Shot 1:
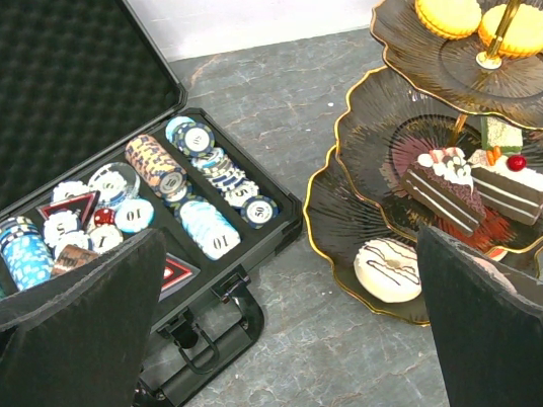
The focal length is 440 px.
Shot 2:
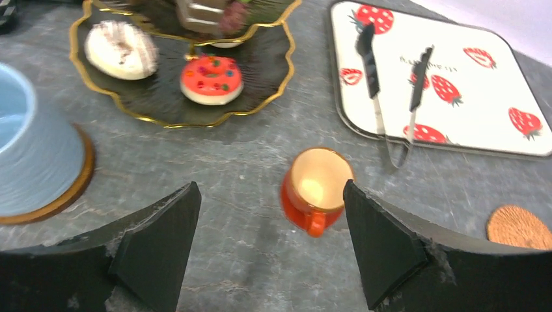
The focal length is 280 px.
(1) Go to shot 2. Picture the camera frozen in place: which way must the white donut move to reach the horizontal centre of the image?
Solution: right
